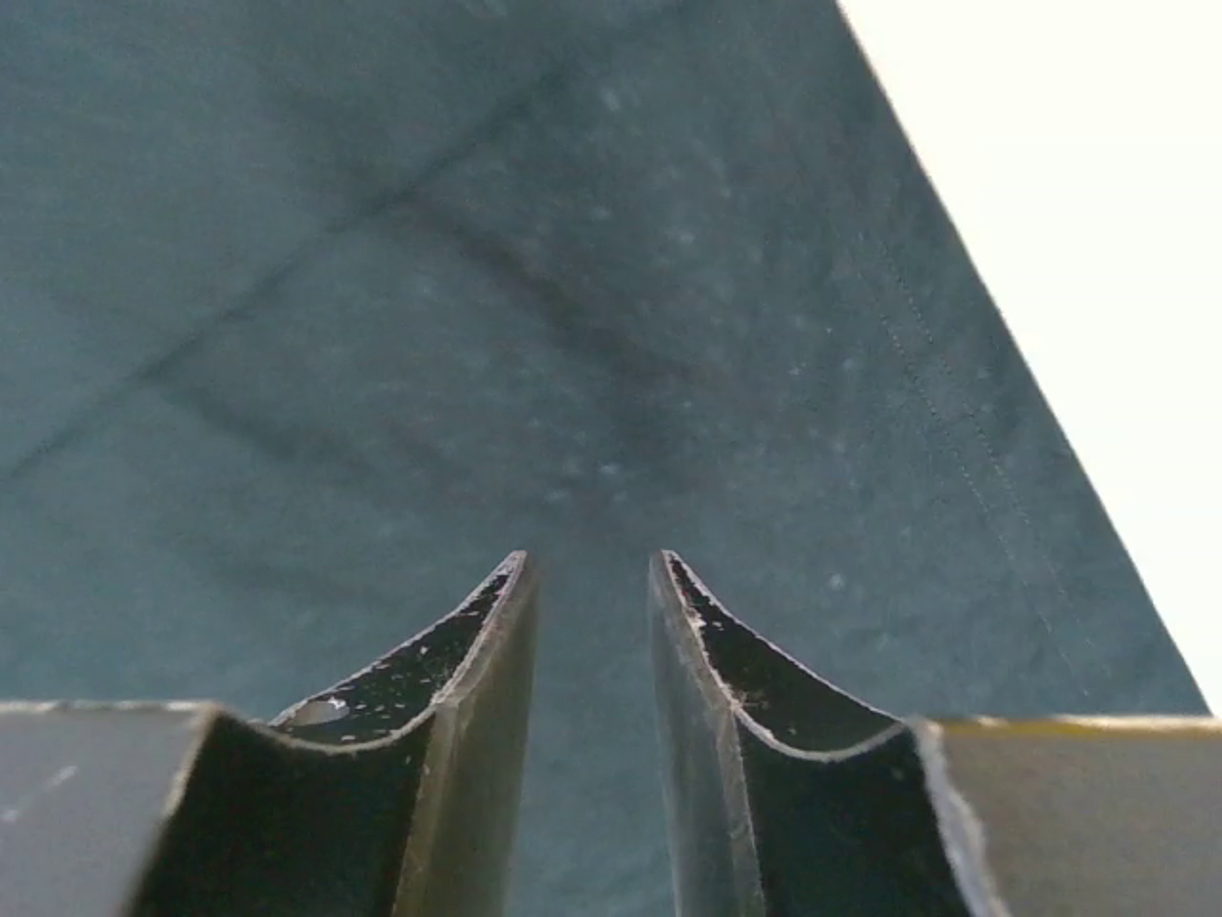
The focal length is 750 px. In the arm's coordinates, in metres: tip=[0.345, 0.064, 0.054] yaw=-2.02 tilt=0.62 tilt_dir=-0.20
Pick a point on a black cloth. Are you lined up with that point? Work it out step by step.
Black cloth: pixel (392, 295)
Spot straight below the gripper: (622, 502)
Error right in the image ≈ -0.056 m
Error up in the image ≈ 0.050 m
Image right, in the arm's axes = (cos(yaw), sin(yaw)) = (cos(-2.02), sin(-2.02)) = (-0.434, -0.901)
Image up, in the arm's axes = (-sin(yaw), cos(yaw)) = (0.901, -0.434)
Move = error right · image right + error up · image up = -0.056 · (-0.434, -0.901) + 0.050 · (0.901, -0.434) = (0.069, 0.029) m
Target = tip + move = (0.345, 0.064) + (0.069, 0.029) = (0.414, 0.093) m
Length of the move = √(0.069² + 0.029²) = 0.075 m
Lined up (within 0.02 m)? 0.075 ≥ 0.02, so no
